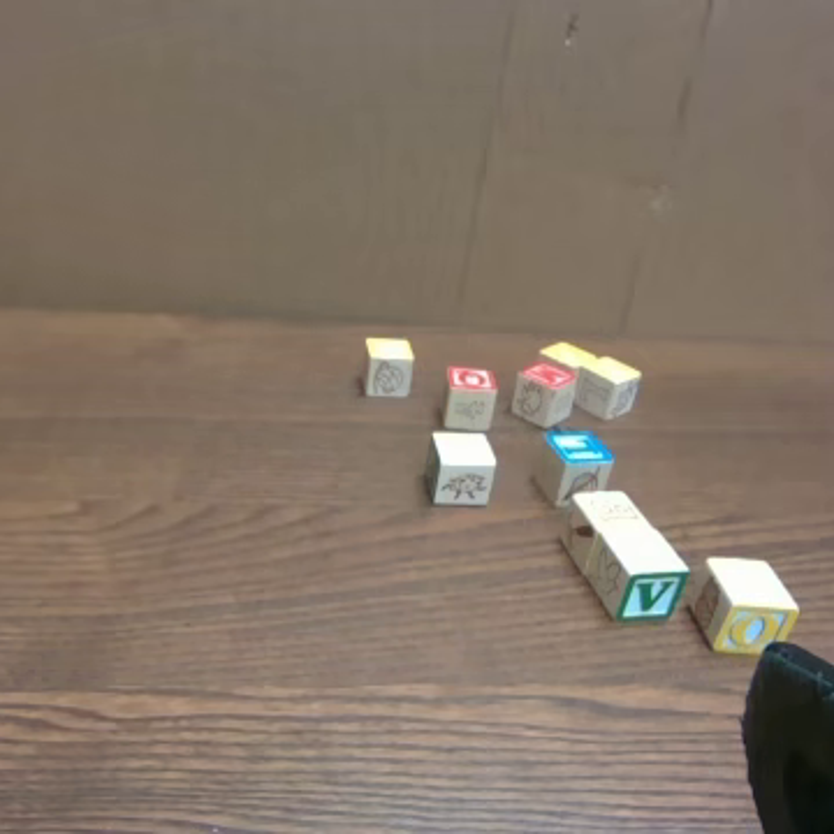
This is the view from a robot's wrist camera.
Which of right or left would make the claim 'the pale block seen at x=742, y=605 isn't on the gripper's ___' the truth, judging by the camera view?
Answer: left
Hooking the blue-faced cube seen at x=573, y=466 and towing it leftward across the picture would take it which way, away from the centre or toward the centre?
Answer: toward the centre
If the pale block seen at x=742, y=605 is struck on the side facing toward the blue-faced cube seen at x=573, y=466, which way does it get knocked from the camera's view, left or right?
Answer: right
